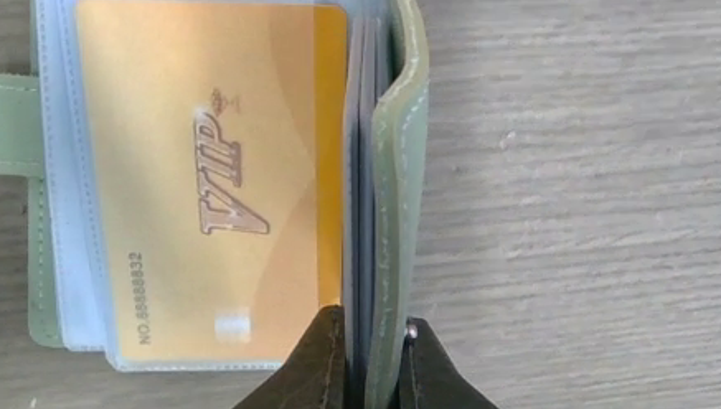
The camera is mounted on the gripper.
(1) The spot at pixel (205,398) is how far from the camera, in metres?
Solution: around 0.188m
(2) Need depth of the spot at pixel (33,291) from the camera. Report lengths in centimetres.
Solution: around 17.8cm
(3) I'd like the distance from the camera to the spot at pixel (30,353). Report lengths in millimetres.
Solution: around 182mm
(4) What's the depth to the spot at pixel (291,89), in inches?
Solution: around 5.9in
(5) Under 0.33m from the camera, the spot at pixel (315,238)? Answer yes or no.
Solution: yes
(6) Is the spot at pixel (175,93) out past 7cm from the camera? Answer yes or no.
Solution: yes
